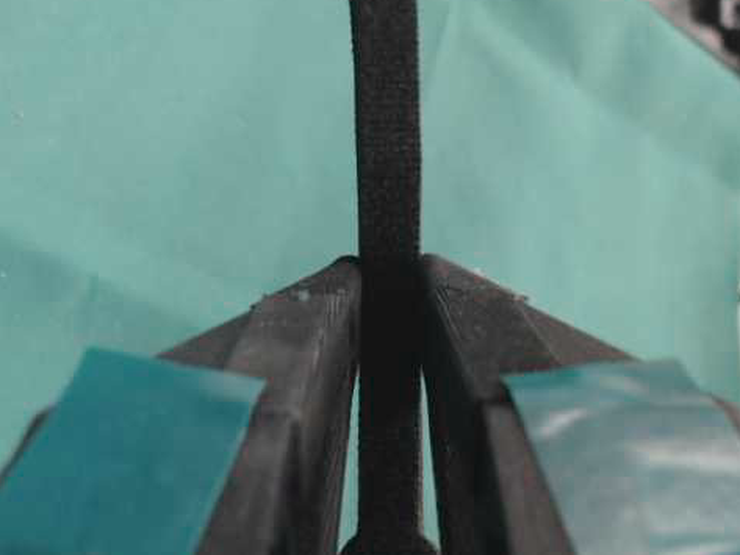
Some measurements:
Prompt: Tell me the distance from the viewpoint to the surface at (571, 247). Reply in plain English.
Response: Looking through the camera, the surface at (571, 247) is about 45 centimetres away.

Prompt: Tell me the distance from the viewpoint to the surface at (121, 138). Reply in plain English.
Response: Looking through the camera, the surface at (121, 138) is about 36 centimetres away.

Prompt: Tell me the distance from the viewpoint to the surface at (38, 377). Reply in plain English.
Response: Looking through the camera, the surface at (38, 377) is about 31 centimetres away.

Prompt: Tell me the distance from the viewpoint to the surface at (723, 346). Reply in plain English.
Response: Looking through the camera, the surface at (723, 346) is about 49 centimetres away.

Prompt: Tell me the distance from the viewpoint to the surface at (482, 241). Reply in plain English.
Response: Looking through the camera, the surface at (482, 241) is about 42 centimetres away.

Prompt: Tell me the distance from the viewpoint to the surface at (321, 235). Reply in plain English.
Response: Looking through the camera, the surface at (321, 235) is about 39 centimetres away.

